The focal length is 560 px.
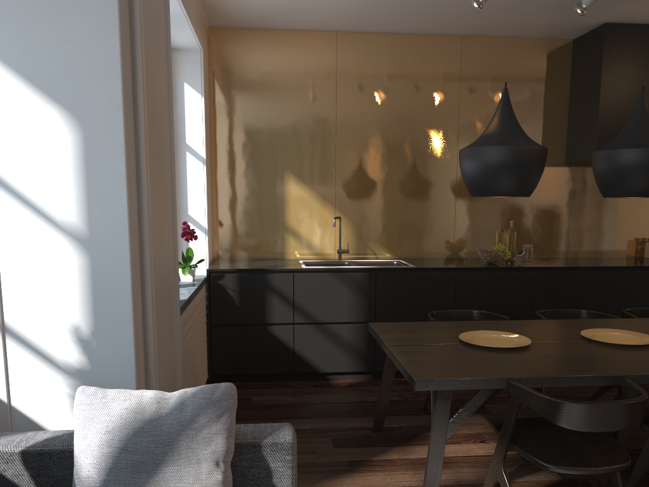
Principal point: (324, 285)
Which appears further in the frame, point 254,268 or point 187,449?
point 254,268

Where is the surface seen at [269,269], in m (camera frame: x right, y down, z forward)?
(-0.41, -0.12, 4.19)

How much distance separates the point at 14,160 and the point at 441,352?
1.93 metres

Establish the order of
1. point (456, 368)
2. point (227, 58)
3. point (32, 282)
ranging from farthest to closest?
1. point (227, 58)
2. point (456, 368)
3. point (32, 282)

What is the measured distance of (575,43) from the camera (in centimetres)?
483

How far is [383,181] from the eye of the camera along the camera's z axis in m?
4.88

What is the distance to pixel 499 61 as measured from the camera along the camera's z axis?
4823mm

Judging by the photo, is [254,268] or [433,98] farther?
[433,98]

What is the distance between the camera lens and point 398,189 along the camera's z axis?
4.91 metres

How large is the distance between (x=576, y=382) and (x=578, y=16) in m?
3.25

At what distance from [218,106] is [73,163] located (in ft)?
9.62

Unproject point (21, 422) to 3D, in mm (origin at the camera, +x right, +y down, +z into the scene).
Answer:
(-1104, 497, 2045)

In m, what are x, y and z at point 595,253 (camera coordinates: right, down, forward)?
(2.50, -0.29, 5.17)

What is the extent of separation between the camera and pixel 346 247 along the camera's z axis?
4.93 metres

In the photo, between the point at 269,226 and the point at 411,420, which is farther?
the point at 269,226

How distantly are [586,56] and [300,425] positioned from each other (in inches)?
150

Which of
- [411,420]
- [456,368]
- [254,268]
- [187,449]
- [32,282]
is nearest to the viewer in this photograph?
[187,449]

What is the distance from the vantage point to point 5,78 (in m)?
1.87

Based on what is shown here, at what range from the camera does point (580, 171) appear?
504 cm

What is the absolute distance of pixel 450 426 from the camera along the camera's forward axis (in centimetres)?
235

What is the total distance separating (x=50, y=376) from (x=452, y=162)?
3841 mm

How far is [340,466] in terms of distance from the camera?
117 inches

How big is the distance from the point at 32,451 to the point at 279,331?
104 inches
